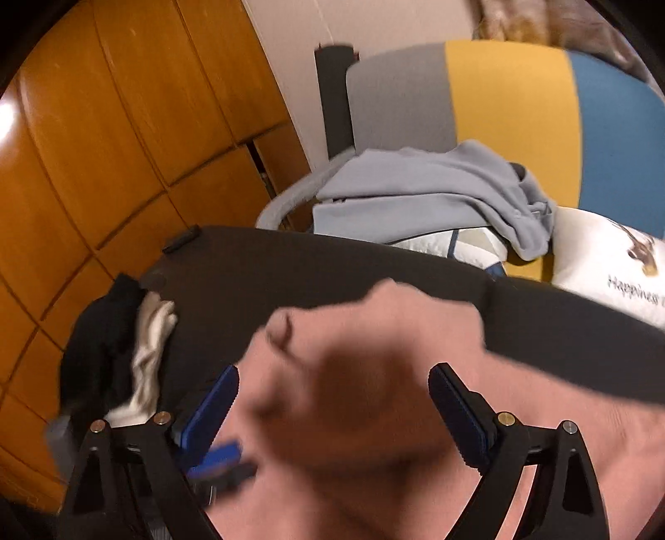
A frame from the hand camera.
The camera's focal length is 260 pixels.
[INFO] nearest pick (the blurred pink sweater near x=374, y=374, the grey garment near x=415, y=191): The blurred pink sweater
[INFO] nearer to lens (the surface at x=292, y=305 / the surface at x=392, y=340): The surface at x=392, y=340
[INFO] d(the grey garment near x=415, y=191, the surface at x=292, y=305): 39.1 cm
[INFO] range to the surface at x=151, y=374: 28.1 cm
